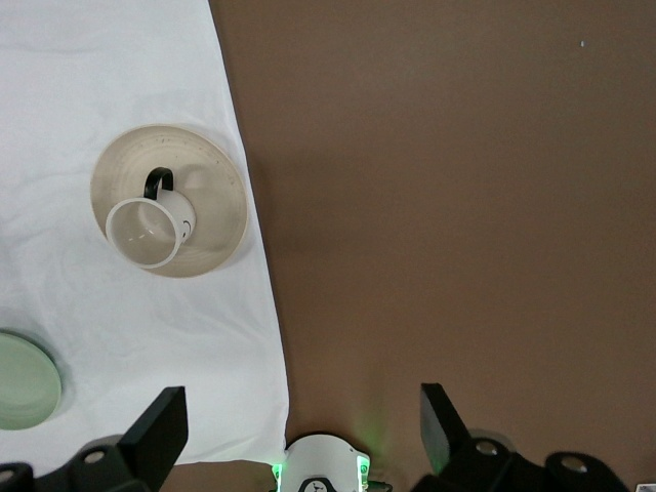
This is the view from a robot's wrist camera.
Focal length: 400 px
### Give me the range from the camera to point (186,269). Use m.
0.575

### Depth estimate for the tape, please. Use m.
Can't see any tape

### Tell me which of point (338,77) and point (156,319) sits nearer to the lens.
point (338,77)

